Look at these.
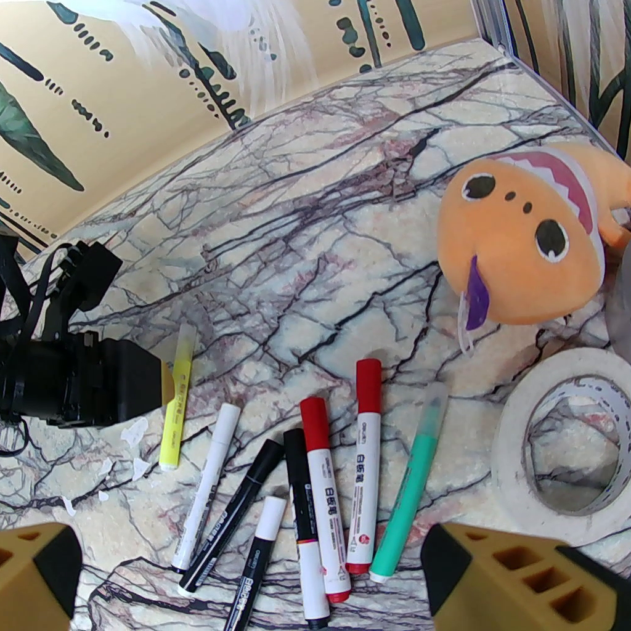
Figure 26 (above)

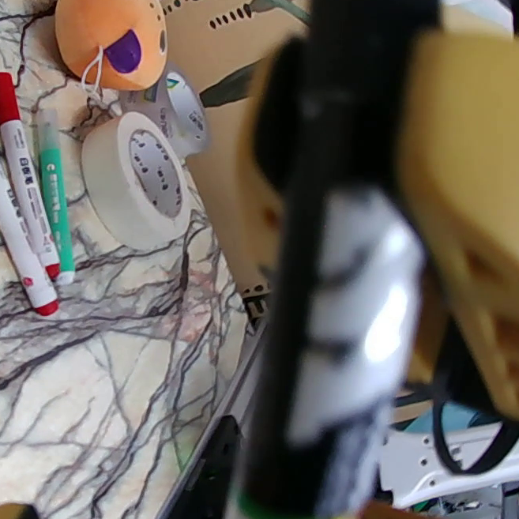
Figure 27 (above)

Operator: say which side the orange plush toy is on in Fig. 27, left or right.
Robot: Left.
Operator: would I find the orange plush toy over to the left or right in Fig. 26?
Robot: Right.
